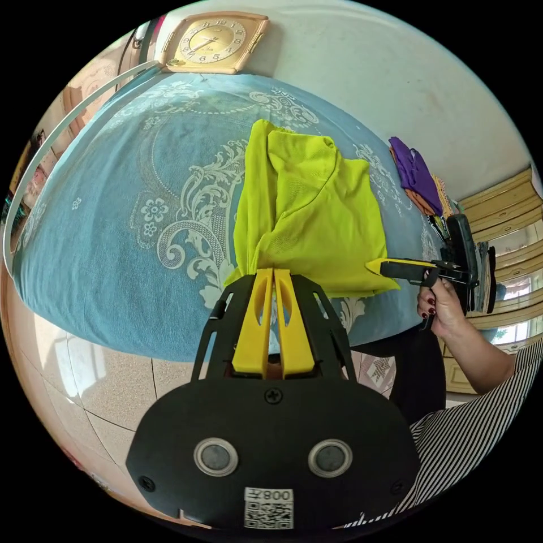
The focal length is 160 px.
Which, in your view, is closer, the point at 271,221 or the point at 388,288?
the point at 271,221

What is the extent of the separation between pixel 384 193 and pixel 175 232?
25.91 inches

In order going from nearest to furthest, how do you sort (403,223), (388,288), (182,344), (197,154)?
(182,344)
(197,154)
(388,288)
(403,223)

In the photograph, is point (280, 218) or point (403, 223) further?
point (403, 223)

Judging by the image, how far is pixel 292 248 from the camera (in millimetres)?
210

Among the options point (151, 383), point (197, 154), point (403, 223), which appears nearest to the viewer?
point (197, 154)

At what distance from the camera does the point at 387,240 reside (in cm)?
38.7

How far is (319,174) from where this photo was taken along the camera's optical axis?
25.5cm

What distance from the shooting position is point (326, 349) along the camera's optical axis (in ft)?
0.22

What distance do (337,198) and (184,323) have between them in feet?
1.06

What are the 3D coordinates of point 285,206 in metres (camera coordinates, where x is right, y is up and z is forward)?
(0.020, 0.106, 0.231)

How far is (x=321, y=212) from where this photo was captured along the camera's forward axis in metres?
0.24

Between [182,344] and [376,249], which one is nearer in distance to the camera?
[182,344]

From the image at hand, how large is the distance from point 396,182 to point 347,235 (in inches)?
25.56

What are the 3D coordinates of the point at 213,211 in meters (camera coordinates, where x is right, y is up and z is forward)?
(-0.091, 0.099, 0.224)

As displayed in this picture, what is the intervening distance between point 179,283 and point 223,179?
18.9 cm

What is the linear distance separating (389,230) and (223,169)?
0.49m

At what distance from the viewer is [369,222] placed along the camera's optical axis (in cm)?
31.4

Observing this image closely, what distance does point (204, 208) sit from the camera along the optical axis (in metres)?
0.22

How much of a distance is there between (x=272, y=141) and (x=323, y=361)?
35.3 centimetres

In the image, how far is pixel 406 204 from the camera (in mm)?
532

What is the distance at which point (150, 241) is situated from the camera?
182mm

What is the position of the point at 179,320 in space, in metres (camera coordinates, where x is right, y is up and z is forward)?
(-0.122, -0.057, 0.181)
